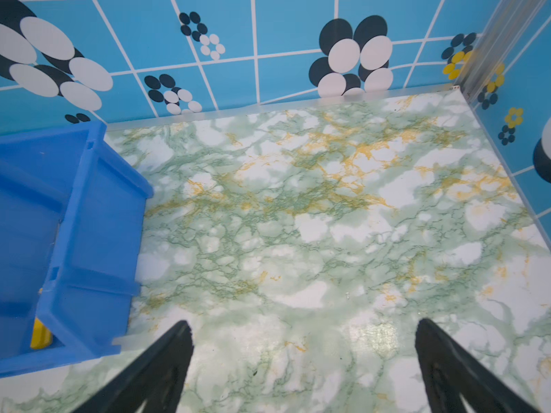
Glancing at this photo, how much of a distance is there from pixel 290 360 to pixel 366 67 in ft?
1.50

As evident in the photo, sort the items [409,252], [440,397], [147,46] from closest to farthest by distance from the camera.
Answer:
[440,397] < [409,252] < [147,46]

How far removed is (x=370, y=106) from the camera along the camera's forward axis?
42.1cm

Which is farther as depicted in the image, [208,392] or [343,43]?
[343,43]

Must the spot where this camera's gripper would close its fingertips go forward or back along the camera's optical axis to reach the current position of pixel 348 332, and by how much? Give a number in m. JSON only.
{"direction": "forward", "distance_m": 0.175}

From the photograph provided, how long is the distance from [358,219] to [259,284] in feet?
0.53

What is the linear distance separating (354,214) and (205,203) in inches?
8.90

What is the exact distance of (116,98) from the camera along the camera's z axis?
1.449 feet

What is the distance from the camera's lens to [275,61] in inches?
15.84

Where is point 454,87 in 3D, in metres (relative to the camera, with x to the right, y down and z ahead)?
(0.347, -0.214, 0.427)

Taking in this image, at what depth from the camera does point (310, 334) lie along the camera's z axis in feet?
0.90

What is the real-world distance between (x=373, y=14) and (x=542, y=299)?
0.43m

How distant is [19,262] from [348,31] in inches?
22.06

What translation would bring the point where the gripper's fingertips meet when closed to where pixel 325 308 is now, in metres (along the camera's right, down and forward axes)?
(0.056, 0.068, 0.189)

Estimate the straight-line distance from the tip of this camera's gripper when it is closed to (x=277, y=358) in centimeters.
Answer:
20.6

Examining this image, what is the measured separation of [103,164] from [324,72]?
14.76 inches

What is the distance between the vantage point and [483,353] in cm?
24.9

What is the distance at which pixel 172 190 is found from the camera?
378 mm

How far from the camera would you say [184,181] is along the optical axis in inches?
15.11

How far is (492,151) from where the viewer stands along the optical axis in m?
0.36

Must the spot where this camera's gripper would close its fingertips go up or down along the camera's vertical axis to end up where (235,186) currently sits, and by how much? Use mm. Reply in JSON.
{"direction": "up", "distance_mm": 80}

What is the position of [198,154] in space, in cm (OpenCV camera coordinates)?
(-13.1, -8.4, 40.6)

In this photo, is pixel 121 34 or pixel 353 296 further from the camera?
pixel 121 34

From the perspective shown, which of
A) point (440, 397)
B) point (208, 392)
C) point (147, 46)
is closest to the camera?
point (440, 397)

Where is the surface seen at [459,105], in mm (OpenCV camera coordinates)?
(337, -172, 402)

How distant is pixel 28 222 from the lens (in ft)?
1.10

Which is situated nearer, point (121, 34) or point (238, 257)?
point (238, 257)
